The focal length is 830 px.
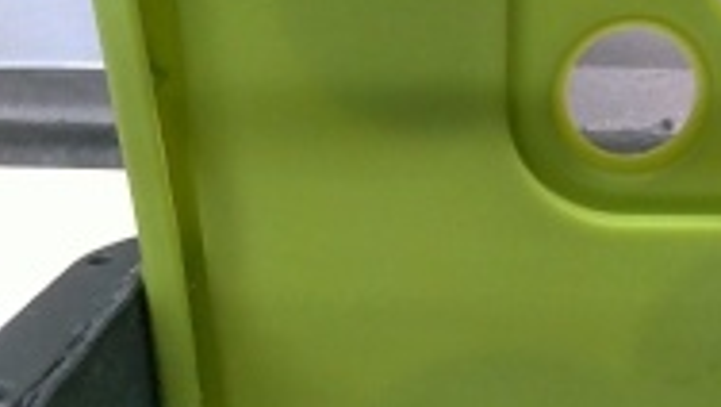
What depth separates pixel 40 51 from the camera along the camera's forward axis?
58.55 inches

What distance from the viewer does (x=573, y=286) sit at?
8.0 centimetres

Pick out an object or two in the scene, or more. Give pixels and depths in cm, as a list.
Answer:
- lime-green phone case (531, 270): 8.0 cm

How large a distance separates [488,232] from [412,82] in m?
0.016

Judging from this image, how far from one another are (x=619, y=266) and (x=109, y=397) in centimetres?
4.8

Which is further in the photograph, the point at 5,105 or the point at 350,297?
the point at 5,105

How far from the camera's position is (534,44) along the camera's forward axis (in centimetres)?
7.5

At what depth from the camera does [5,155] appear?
1440 millimetres

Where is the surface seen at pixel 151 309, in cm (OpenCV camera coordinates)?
(-2.0, 1.0, 8.1)

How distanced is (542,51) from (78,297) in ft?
0.159

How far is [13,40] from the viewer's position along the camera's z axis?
1.478 m

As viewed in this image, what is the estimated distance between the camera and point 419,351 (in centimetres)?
8.4

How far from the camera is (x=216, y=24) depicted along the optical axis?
77 millimetres

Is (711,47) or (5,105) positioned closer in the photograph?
(711,47)

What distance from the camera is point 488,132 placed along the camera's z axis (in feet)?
0.253

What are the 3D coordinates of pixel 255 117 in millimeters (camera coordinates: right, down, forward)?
(-10, -8, 79)
